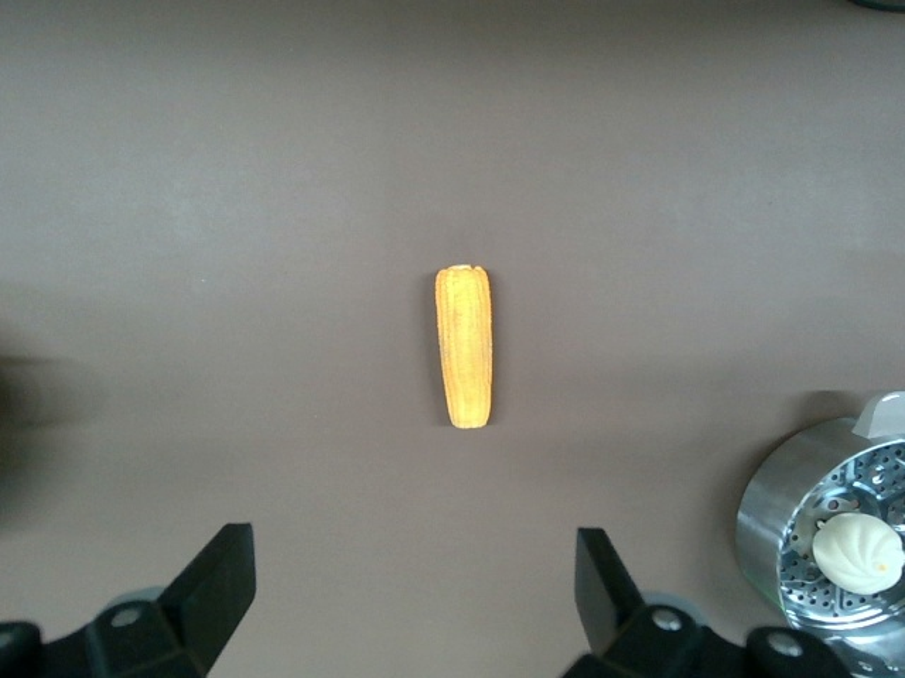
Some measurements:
Can you estimate how wide the corn actually is in cm?
4.8

If you measured straight from the perforated steel steamer pot at (812,479) to the corn at (463,286) with a ruler, what would you get in cm?
36.5

